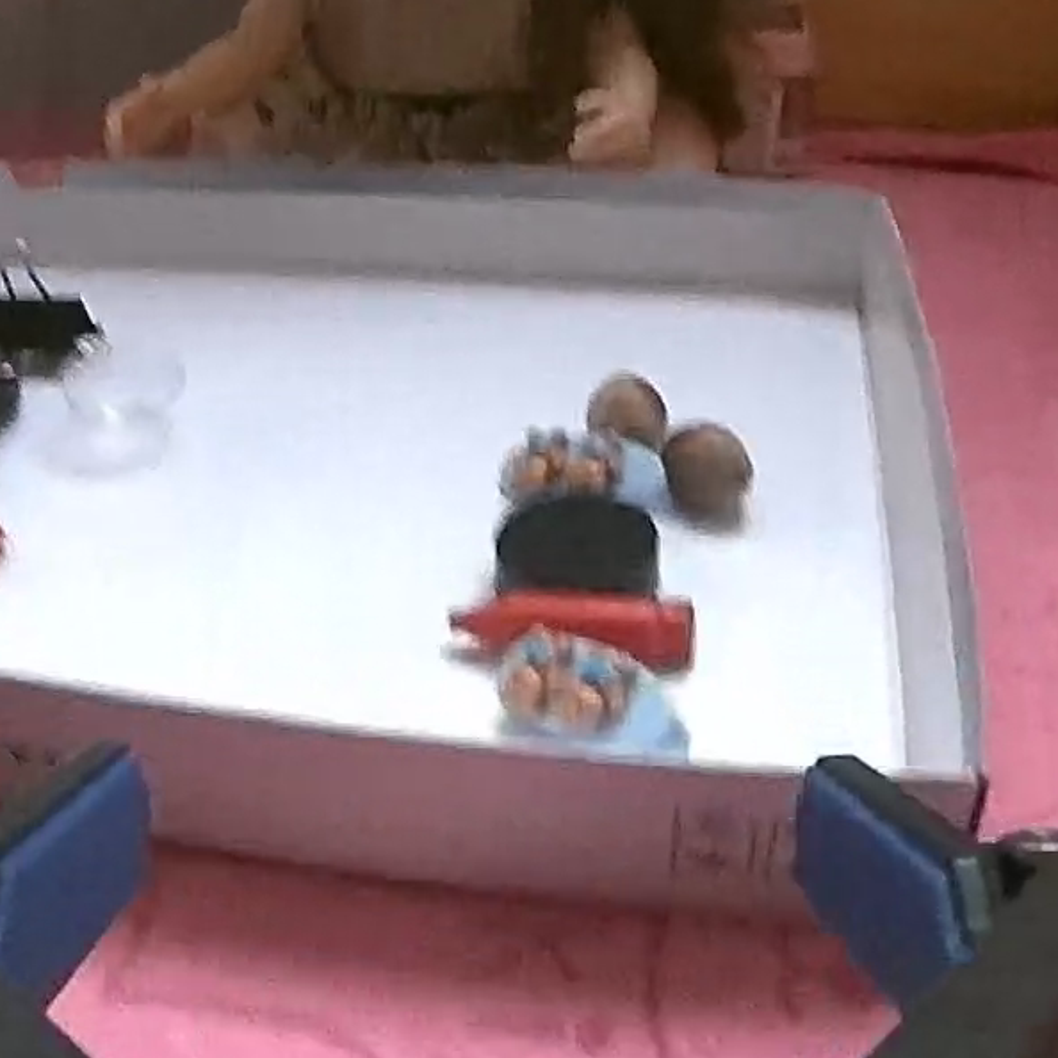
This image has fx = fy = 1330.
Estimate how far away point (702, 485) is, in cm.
28.5
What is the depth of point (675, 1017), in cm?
18.3
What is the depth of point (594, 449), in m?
0.288
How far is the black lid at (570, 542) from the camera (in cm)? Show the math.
True size ≈ 3.3 cm
Endpoints: (496, 542), (658, 544)
Size in the image = √((658 - 496)² + (544 - 542)²) = 162 px
Depth = focal length × true size / size in the image = 1330 × 3.3 / 162 = 27.1 cm
